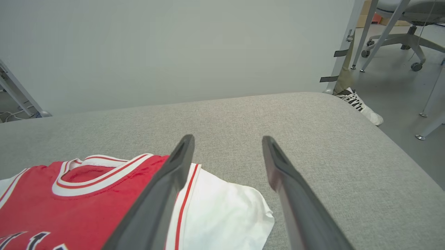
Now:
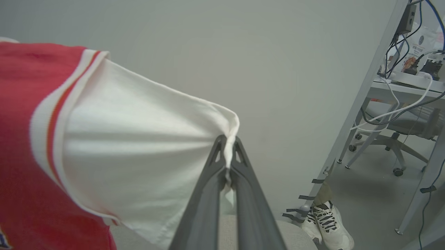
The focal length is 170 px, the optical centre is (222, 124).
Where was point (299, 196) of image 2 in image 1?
[321, 79]
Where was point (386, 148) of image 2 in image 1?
[402, 47]
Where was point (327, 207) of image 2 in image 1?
[350, 92]
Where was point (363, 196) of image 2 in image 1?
[382, 92]
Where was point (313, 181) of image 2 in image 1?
[335, 54]
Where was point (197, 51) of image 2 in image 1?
out of view
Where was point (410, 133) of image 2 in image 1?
[427, 21]
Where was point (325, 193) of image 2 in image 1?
[346, 79]
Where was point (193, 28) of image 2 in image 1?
out of view
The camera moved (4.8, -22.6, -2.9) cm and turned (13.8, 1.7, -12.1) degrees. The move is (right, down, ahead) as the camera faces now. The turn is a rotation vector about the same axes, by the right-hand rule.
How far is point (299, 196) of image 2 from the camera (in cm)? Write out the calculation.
Match in image 1: (321, 79)
Lens distortion: small
With the camera's turn undone = (321, 79) rotated by (-13.8, -1.7, 12.1) degrees = (315, 141)
Parallax in y = 141 - 196 = -55 px
Pixels from centre = 141 - 124 = 17 px
Depth = (focal length * move down - pixels from centre * move ahead) / parallax = (170 * (-22.6) - 17 * (-2.9)) / (-55) = (-3842 - (-49.3)) / (-55) = -3792.7 / (-55) = 69.0 cm
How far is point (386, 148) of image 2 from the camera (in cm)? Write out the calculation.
Match in image 1: (402, 47)
Lens distortion: too large to triangulate
Depth by eye ≈ 176.3 cm
